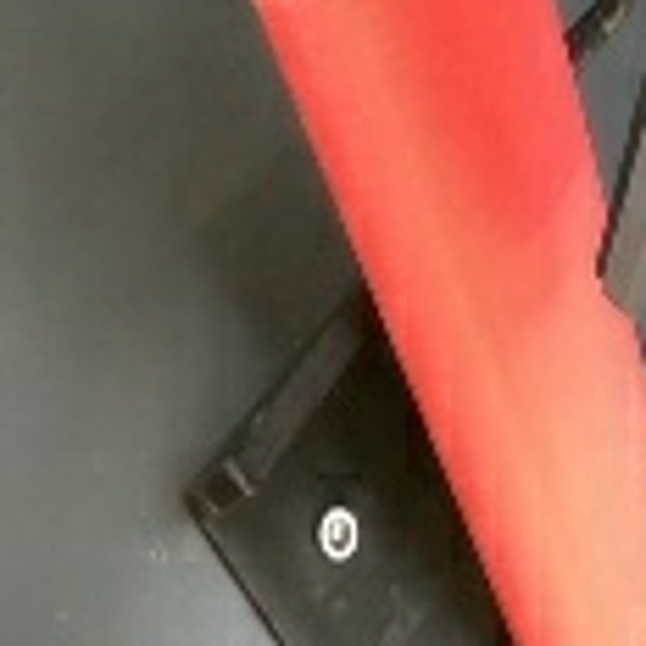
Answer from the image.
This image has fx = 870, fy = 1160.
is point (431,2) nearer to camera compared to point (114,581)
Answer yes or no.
yes
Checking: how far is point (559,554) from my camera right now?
about 186 millimeters
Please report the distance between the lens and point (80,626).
about 213 millimeters
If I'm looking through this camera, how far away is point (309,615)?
about 219 millimeters
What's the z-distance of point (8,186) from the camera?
about 223 millimeters
